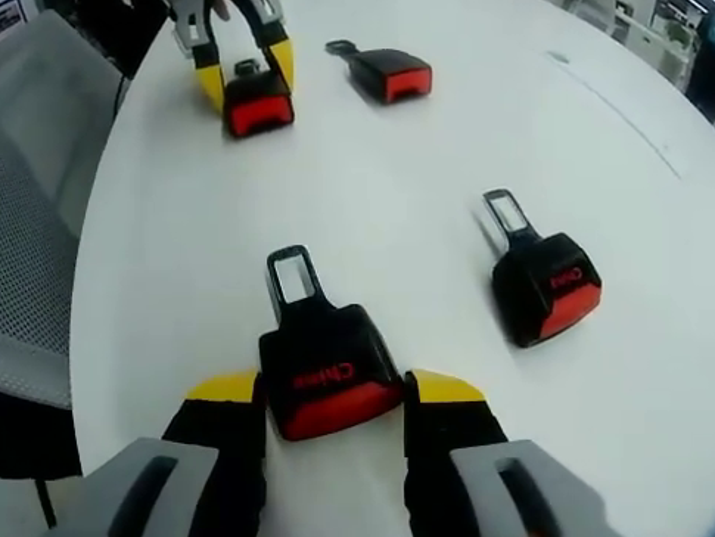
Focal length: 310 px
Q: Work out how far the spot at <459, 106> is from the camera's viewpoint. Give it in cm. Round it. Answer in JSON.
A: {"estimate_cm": 23}
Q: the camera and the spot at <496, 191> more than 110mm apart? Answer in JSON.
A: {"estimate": true}
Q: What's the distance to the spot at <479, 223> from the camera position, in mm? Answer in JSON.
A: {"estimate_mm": 170}
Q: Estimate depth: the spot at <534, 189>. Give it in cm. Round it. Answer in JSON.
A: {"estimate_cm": 18}
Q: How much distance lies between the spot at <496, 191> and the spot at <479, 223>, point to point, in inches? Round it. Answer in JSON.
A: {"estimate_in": 1}
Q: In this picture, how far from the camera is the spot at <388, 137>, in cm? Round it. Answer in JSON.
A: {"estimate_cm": 21}
